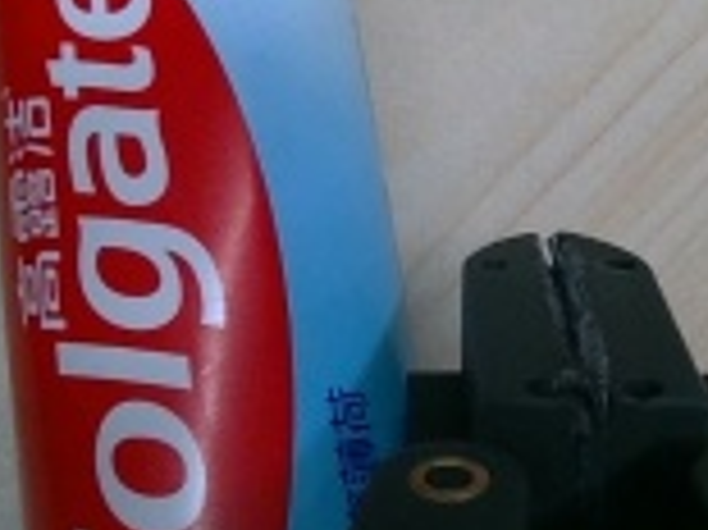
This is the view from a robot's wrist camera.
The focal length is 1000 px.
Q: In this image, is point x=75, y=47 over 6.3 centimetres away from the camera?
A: yes
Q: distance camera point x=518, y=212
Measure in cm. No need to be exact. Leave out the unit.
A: 13
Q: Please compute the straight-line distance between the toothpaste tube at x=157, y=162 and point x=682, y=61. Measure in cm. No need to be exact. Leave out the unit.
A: 8
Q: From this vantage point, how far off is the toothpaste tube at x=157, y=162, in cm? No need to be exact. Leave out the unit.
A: 11
